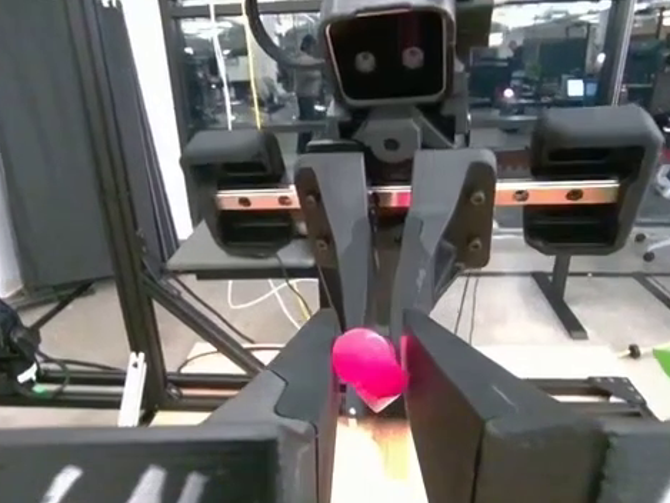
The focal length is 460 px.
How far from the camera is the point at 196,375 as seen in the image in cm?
78.4

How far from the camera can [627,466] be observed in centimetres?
3.6

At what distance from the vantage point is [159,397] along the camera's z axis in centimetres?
73.0

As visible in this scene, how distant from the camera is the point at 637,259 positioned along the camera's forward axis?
3.236m

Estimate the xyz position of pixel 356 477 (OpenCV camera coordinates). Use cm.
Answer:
(2.8, 29.6, 60.6)

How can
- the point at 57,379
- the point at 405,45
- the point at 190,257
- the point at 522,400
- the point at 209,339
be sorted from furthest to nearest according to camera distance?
the point at 190,257 > the point at 57,379 > the point at 209,339 > the point at 405,45 > the point at 522,400

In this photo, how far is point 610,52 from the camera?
3332 mm

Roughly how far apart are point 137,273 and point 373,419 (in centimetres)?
40.7

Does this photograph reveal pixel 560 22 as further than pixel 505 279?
Yes

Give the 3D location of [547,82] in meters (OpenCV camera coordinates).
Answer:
(1.609, -1.282, 3.497)

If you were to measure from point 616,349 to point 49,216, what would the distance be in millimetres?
3275

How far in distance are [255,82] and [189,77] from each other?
520 mm

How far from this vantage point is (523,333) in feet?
7.975

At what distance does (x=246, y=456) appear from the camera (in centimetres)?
3.5

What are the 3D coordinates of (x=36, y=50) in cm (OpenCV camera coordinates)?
(-173.6, -116.7, 264.3)

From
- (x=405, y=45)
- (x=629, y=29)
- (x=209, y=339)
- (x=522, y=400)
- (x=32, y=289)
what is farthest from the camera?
(x=629, y=29)

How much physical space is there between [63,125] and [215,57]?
50.99 inches

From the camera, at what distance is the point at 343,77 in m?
0.198

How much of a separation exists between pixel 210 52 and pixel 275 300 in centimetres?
206.0

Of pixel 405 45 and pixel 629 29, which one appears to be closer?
pixel 405 45

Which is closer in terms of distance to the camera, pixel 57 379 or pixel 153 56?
pixel 57 379

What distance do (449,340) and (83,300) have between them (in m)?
3.334

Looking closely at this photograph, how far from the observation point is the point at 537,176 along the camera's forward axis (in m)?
0.197
